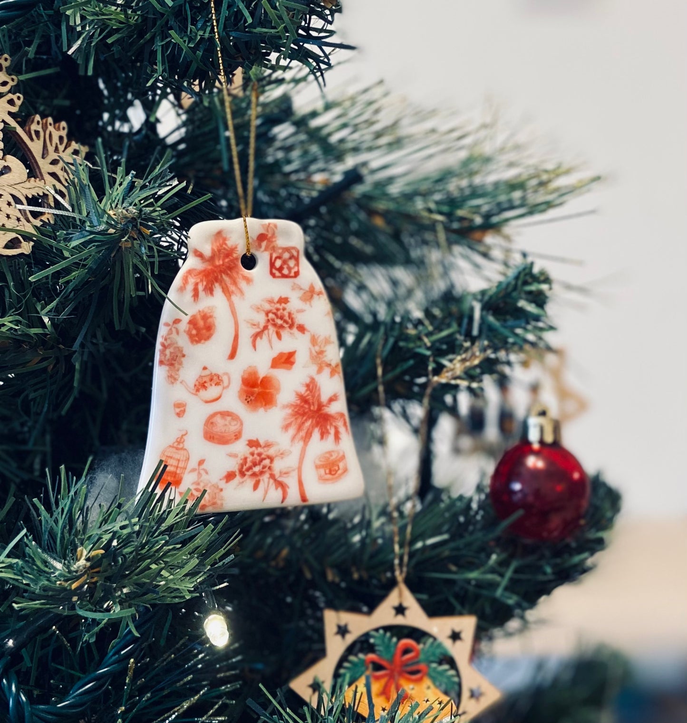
Can you estimate how wide the red glass bauble at (540, 490) actually is? Give it in cm. Digits only. 3.1
What's the end-to-end length of the white ceramic ornament at (250, 376)? Give it in cm. Digits only. 7.8
Can you tell how far the red glass bauble at (540, 490) is from the camera? Give it in cm. Digits only. 38.5
I'm curious how long the gold hanging string on star ornament at (433, 383) is. Give it in cm. Digits only. 7.9
